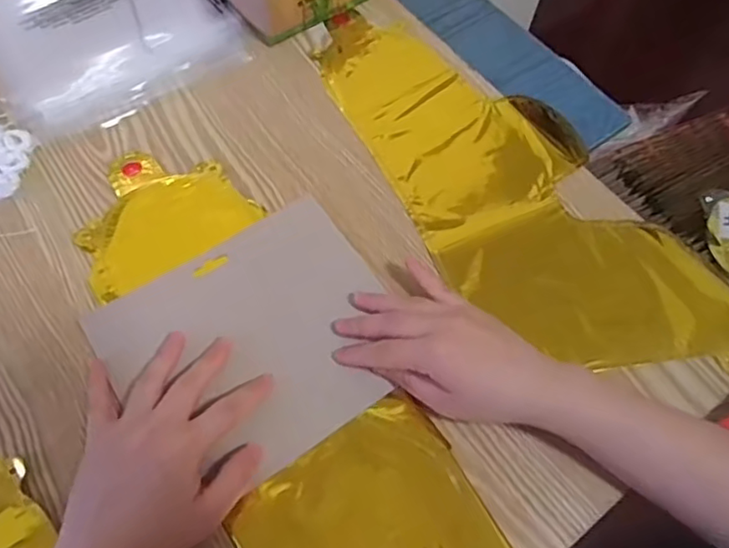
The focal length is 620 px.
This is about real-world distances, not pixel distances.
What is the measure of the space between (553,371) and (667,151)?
0.564 meters

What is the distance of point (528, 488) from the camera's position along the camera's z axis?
405 millimetres

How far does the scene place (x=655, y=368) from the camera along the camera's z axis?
1.462ft

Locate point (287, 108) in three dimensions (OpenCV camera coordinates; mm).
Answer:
(-68, -147, 536)

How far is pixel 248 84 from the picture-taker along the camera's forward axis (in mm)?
544

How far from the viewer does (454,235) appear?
0.488m

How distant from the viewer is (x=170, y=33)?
0.568 meters

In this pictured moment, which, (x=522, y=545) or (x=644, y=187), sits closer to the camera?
(x=522, y=545)

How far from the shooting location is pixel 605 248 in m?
0.484

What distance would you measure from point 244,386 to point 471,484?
0.157 m

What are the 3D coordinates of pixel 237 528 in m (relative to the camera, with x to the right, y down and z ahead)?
(-0.076, 0.151, 0.383)

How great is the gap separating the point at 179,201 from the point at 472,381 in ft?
0.860

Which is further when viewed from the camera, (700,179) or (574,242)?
(700,179)

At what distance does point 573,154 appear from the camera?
1.788ft

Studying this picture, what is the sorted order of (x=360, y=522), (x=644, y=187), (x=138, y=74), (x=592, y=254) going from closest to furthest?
(x=360, y=522)
(x=592, y=254)
(x=138, y=74)
(x=644, y=187)

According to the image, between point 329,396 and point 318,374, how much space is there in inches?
0.67

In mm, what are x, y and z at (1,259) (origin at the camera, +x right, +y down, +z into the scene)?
(-268, -11, 453)

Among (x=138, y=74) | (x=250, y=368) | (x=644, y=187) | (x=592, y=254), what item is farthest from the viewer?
(x=644, y=187)

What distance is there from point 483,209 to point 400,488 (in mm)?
226

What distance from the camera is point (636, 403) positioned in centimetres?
40.0

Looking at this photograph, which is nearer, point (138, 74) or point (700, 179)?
point (138, 74)

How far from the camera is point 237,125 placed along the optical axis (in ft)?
1.719

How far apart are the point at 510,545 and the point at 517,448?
58 millimetres
